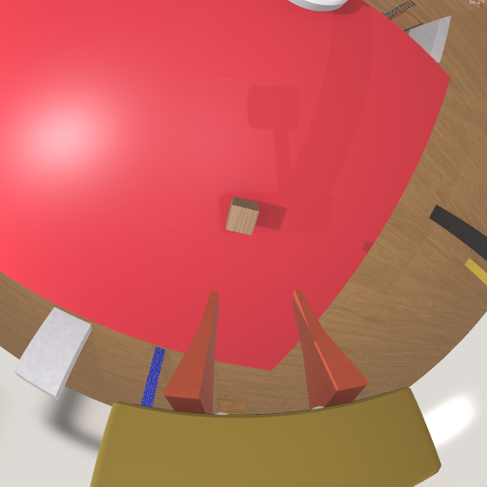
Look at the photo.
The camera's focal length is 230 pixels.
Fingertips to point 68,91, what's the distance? 0.313m from the fingertips.
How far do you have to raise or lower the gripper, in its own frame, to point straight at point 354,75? Looks like 0.179m up.
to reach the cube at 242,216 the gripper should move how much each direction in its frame Travel 0.008m to the left, 0.014m up and 0.108m forward.
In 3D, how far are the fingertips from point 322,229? 0.167m, roughly.
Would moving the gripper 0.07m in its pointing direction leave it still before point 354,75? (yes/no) yes
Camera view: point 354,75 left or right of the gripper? Hmm, right.
